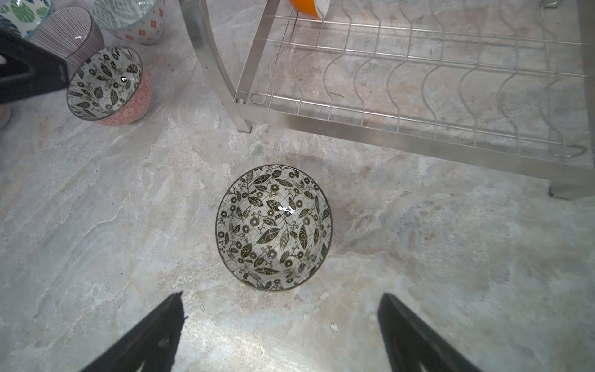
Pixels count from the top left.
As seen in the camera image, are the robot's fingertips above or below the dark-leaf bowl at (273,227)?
In the camera image, the robot's fingertips are below the dark-leaf bowl at (273,227).
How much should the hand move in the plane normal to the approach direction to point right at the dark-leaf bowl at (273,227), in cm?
The gripper should go 0.7 centimeters to the left and 7.2 centimeters down.
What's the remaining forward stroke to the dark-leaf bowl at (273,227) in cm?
Approx. 14.8 centimeters.
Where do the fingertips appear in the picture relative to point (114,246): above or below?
In the picture, the fingertips are below point (114,246).
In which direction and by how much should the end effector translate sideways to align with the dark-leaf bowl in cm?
Should be 0.7 centimeters to the left.
